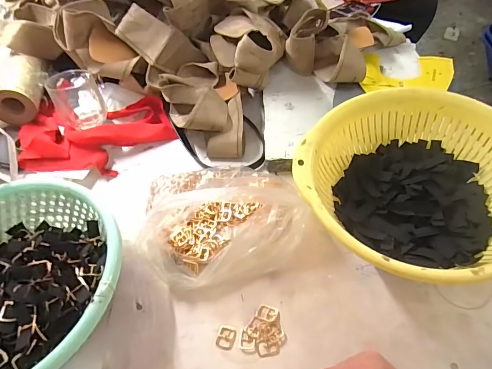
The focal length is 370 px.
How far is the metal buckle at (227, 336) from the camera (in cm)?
43.0
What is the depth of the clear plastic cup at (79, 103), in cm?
63.0
